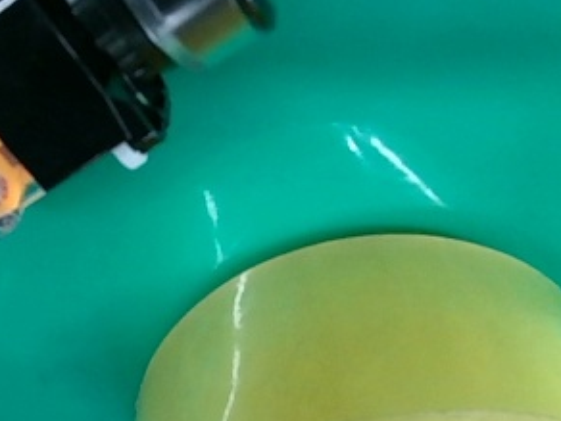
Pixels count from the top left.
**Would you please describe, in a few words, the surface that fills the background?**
A shiny teal-green surface

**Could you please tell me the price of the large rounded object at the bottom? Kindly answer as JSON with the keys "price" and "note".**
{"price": null, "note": "The price can't be told from the photo."}

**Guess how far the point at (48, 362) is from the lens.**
15.3 cm.

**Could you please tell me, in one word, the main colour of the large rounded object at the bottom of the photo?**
Yellow

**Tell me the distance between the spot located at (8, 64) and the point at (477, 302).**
8.6 cm.

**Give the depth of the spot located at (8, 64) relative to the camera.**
9.4 cm.

